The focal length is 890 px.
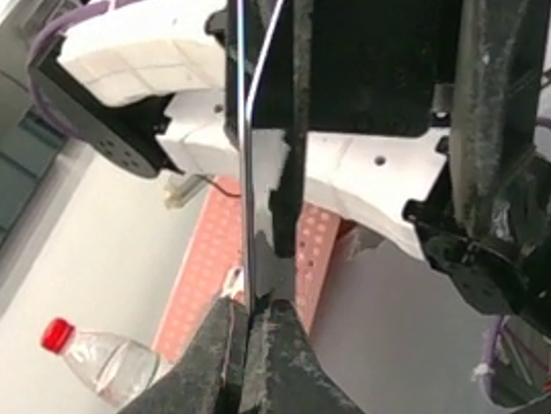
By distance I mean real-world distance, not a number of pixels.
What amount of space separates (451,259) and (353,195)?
0.07m

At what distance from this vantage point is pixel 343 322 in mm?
860

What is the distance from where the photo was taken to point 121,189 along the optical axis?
2830 millimetres

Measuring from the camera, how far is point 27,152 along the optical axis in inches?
108.45

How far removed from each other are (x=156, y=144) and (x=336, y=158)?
130mm

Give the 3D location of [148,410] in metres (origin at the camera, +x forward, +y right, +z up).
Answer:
(0.094, -0.013, -0.021)

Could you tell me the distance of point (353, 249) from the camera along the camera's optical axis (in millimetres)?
937

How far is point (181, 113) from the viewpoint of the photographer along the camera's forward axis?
580mm

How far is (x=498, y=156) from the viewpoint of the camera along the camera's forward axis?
0.623 ft

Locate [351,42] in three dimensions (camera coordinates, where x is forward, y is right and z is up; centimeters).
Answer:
(24.8, 2.1, 4.6)

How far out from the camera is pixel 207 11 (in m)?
0.44

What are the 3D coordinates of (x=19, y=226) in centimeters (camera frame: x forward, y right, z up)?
(262.0, -74.8, -5.7)

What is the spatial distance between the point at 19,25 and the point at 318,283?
0.44 m

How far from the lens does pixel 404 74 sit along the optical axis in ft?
0.82

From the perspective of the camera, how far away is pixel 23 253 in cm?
259.7
